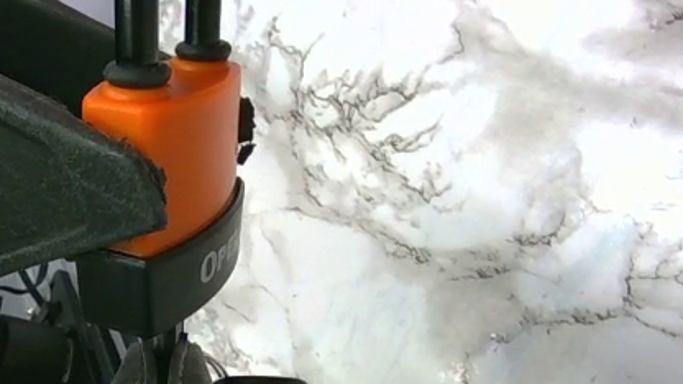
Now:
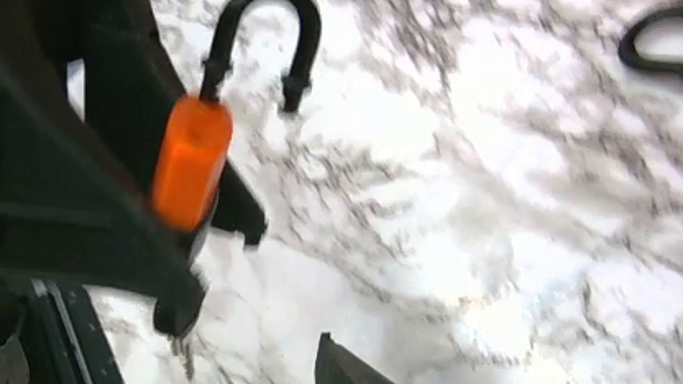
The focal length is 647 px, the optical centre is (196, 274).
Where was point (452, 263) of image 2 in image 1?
[500, 191]
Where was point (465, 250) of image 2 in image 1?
[515, 169]
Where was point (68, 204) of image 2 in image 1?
moved
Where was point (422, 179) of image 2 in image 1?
[448, 89]
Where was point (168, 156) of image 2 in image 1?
moved
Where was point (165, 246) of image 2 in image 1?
moved
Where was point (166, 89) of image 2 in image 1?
moved
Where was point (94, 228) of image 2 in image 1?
moved
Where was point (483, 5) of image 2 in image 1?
out of view
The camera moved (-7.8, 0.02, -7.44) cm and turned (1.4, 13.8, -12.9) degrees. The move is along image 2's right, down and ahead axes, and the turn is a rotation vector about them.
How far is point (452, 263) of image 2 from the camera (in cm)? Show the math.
Match in image 1: (500, 191)
Lens distortion: small
Without the rotation = (500, 191) rotated by (-1.4, -13.8, 12.9) degrees = (335, 261)
Parallax in x = 335 − 452 = -117 px
Pixels from centre = 335 − 196 = 139 px
Depth = (focal length × move right − pixels from centre × move ahead) / parallax = (647 × (-7.8) − 139 × (-7.44)) / (-117) = (-5046.6 − (-1034.16)) / (-117) = -4012.44 / (-117) = 34.3 cm
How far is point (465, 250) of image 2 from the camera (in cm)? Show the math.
Match in image 1: (515, 169)
Lens distortion: small
Without the rotation = (515, 169) rotated by (-1.4, -13.8, 12.9) degrees = (351, 244)
Parallax in x = 351 − 465 = -114 px
Pixels from centre = 351 − 196 = 155 px
Depth = (focal length × move right − pixels from centre × move ahead) / parallax = (647 × (-7.8) − 155 × (-7.44)) / (-114) = (-5046.6 − (-1153.2)) / (-114) = -3893.4 / (-114) = 34.2 cm
